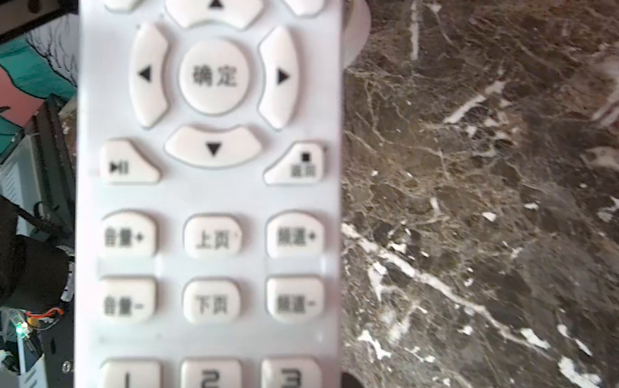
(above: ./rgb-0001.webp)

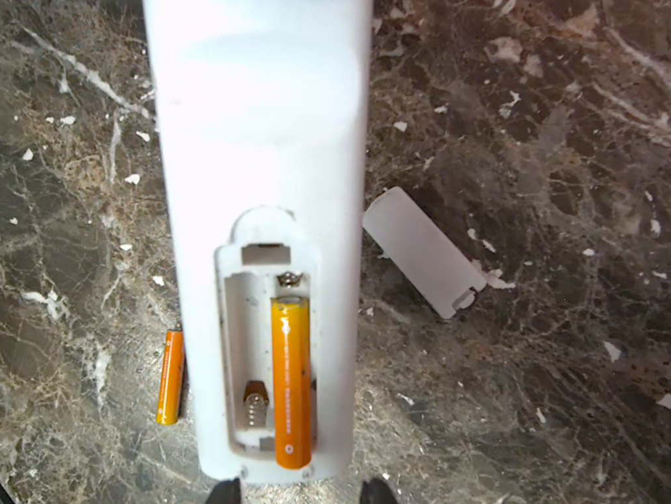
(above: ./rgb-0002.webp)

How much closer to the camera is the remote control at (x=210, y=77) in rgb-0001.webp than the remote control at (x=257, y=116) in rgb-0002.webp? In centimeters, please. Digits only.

2.3

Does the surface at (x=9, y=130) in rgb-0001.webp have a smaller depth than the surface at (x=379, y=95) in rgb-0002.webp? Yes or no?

no

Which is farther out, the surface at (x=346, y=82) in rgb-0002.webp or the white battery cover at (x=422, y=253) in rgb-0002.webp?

white battery cover at (x=422, y=253) in rgb-0002.webp

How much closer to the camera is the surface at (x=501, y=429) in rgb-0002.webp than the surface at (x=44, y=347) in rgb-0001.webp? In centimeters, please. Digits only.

19.3

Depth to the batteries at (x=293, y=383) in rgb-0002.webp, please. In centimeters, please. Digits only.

11.6

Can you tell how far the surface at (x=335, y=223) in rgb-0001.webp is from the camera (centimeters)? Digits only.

8.3

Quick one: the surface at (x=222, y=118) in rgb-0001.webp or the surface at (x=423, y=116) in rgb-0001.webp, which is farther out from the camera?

surface at (x=423, y=116) in rgb-0001.webp

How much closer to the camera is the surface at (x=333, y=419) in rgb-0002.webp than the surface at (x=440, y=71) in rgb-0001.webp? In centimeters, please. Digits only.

19.8

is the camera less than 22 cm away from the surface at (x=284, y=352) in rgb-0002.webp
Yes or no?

yes

